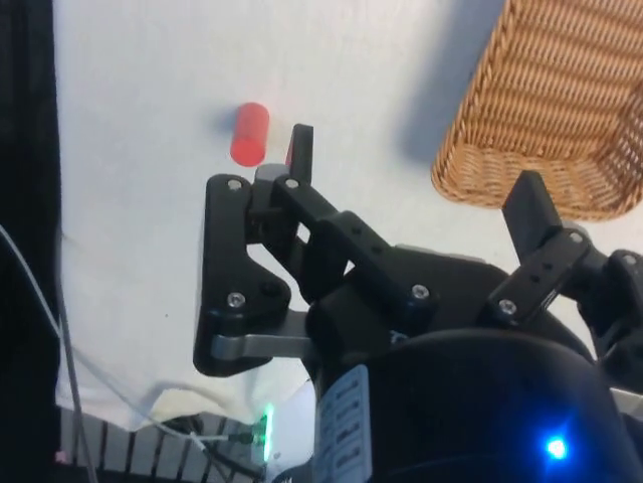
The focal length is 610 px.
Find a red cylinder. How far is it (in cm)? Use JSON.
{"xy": [253, 116], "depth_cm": 52.3}
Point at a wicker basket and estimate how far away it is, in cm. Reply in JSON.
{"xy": [553, 105], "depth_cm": 52.7}
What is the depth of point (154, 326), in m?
0.742
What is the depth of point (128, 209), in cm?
62.4
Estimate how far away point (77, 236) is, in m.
0.648
